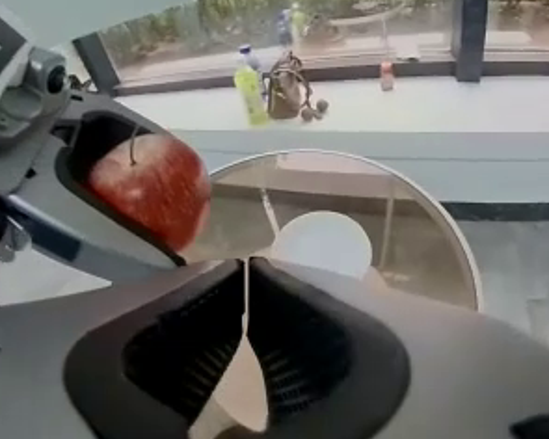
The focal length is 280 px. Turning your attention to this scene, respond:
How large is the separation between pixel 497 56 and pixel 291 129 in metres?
0.796

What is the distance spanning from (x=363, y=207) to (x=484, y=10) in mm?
718

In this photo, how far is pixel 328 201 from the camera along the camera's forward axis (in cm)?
59.6

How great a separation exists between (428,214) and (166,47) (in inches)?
54.27

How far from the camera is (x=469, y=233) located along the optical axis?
3.208 feet

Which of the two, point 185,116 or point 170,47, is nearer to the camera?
point 185,116

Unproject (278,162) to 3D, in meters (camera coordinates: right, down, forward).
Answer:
(0.010, -0.133, 0.670)

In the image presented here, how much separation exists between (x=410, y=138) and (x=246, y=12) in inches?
32.39

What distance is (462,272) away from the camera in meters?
0.438

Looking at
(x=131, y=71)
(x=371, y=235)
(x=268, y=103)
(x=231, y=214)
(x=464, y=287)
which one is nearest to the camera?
(x=464, y=287)

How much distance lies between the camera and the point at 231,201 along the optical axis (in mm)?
645

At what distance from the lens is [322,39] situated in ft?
3.163

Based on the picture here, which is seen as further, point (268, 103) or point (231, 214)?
point (268, 103)

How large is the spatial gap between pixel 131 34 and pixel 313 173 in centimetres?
133.0

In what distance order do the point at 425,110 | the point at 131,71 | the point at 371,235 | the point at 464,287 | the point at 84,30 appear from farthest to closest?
1. the point at 131,71
2. the point at 84,30
3. the point at 425,110
4. the point at 371,235
5. the point at 464,287

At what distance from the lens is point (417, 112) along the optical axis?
2.542 ft

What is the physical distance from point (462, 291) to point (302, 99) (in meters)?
0.716

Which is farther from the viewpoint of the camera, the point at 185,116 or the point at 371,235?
the point at 185,116

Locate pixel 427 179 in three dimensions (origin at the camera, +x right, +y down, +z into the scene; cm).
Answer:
(49.2, -10.4, 86.8)

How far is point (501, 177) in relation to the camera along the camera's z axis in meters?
0.778

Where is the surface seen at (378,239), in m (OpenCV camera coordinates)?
(0.185, 0.040, 0.515)

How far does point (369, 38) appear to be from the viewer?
90.8cm

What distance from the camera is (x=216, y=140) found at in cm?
99.7
